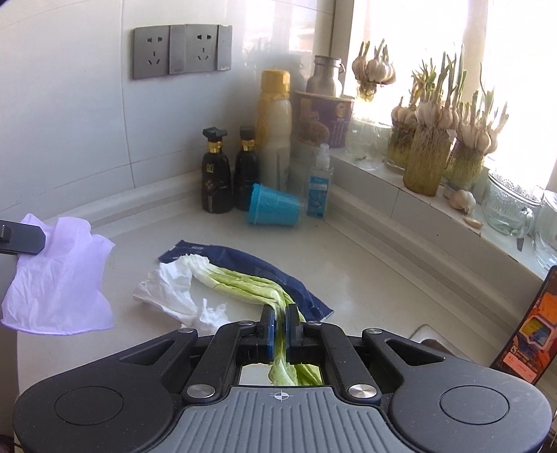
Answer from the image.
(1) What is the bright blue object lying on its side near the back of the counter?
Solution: a cup
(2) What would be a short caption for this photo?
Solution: Robot gripper above a cluttered kitchen counter
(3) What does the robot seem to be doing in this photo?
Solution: handling pieces of cloth
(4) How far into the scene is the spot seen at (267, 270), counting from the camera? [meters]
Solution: The spot seen at (267, 270) appears at a camera distance of 0.317 m.
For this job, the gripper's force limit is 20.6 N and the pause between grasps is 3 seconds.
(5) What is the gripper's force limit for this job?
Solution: 20.6 N
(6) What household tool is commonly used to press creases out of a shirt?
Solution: an iron
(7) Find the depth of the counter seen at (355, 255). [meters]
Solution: The counter seen at (355, 255) lies at roughly 0.425 m from the camera.
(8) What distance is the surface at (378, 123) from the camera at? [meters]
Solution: The distance between the lens and the surface at (378, 123) is 0.448 m.
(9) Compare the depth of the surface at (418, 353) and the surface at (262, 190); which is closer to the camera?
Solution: Of the two, the surface at (418, 353) and the surface at (262, 190), the one nearest the camera is the surface at (418, 353).
